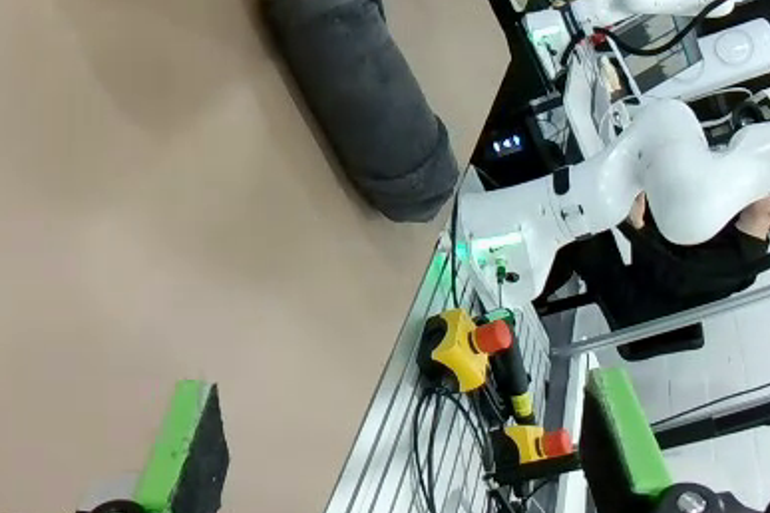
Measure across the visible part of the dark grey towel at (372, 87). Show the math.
True size ≈ 7.6 cm
Opposite edges: (315, 116), (409, 69)
Size in the image = √((409 - 315)² + (116 - 69)²) = 105 px
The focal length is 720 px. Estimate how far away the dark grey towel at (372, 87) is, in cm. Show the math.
Depth = focal length · true size / size in the image = 720 · 7.6 / 105 = 52.1 cm
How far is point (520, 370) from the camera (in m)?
1.019
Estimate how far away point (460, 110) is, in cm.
82.6
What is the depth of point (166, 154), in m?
0.372
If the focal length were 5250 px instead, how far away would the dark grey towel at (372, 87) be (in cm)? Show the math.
Depth = focal length · true size / size in the image = 5250 · 7.6 / 105 = 380.0 cm
